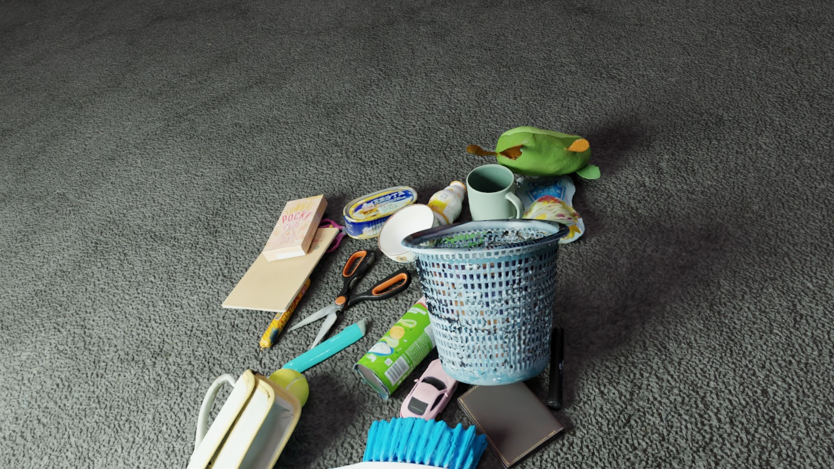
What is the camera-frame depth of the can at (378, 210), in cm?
113.7
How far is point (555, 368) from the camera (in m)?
0.84
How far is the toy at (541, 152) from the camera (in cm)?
110.0
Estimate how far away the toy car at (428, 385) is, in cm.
85.0
